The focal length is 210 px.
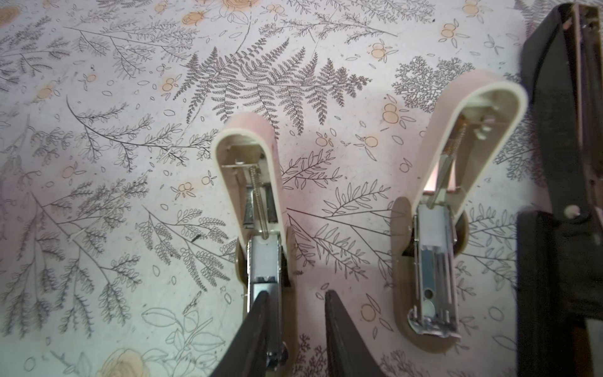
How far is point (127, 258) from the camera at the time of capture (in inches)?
5.10

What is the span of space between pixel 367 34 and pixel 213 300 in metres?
0.22

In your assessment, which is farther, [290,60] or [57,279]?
[290,60]

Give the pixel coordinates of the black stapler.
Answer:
[567, 130]

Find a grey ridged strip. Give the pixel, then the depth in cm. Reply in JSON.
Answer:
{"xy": [261, 286], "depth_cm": 9.9}

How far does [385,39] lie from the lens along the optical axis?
7.02 inches

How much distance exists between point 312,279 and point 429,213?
0.220ft

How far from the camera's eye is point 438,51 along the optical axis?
0.555 ft

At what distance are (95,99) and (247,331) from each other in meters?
0.22

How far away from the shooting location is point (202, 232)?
0.13 meters

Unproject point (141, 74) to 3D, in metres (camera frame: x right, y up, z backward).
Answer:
(-0.139, 0.090, -0.187)

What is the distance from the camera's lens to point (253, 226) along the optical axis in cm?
9.7

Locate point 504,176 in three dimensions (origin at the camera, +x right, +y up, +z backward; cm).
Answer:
(12.6, 0.4, -12.8)

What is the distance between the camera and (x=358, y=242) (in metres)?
0.12

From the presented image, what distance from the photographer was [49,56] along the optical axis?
20.7 centimetres

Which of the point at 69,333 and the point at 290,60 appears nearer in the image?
the point at 69,333

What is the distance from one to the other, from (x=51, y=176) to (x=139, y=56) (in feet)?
0.39

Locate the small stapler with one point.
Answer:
(261,202)

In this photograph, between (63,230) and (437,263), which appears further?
(63,230)

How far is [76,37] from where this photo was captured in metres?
0.21
